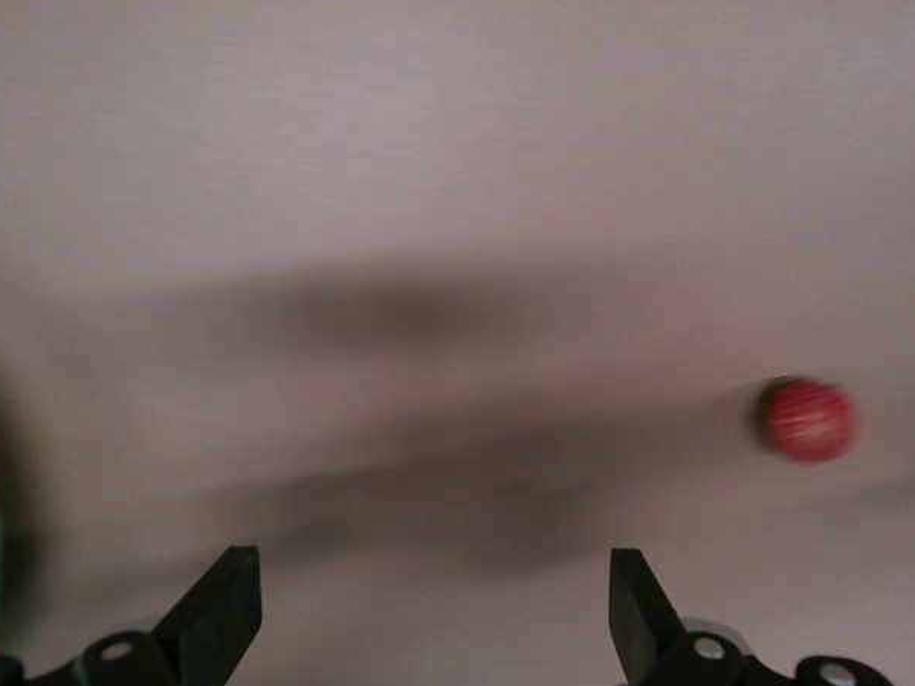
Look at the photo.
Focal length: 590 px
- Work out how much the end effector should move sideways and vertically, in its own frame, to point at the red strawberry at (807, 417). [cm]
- 13.0 cm right, then 2.9 cm up
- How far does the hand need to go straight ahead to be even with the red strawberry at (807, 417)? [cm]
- about 5.0 cm
